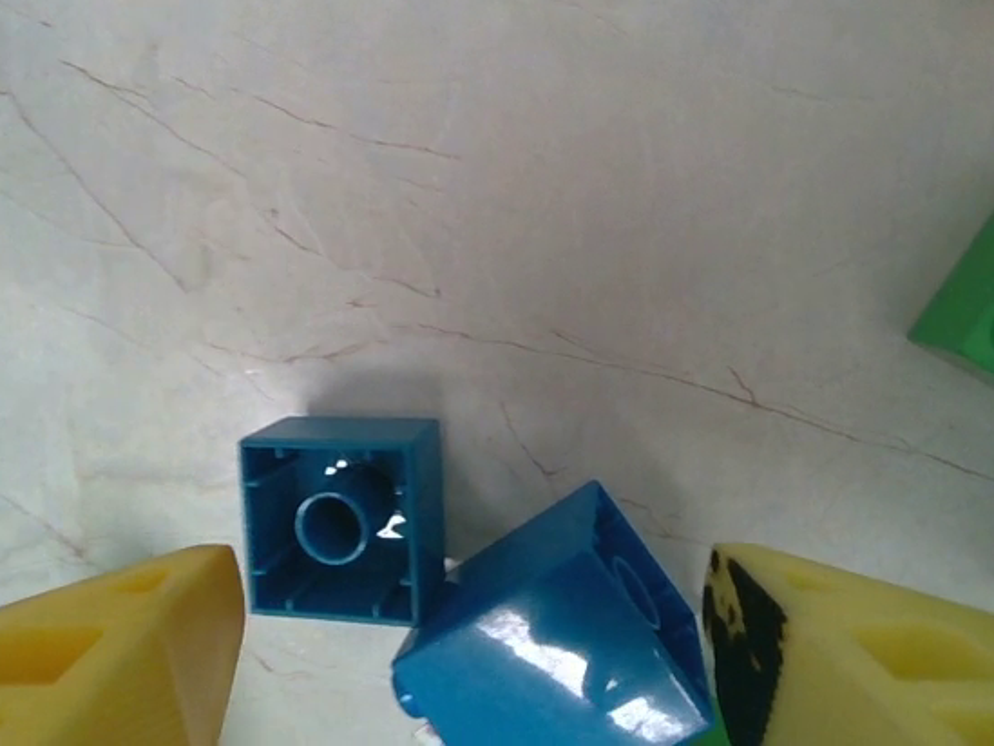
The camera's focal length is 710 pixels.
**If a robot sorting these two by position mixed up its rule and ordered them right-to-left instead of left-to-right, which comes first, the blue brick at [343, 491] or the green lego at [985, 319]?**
the green lego

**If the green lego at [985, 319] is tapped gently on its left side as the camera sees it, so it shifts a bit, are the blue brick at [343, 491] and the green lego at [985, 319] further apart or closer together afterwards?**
further apart

